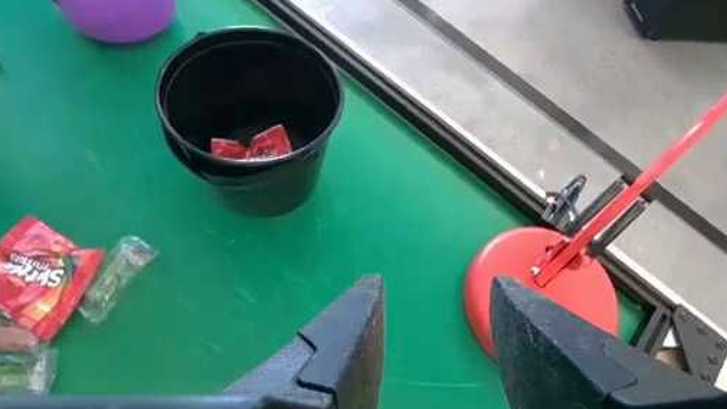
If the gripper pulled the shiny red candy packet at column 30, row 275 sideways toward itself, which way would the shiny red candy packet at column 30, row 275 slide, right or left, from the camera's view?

right

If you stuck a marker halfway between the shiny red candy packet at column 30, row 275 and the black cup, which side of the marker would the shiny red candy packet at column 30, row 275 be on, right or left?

left

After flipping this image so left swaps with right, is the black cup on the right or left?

right

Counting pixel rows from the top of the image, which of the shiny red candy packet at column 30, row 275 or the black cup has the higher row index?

the shiny red candy packet

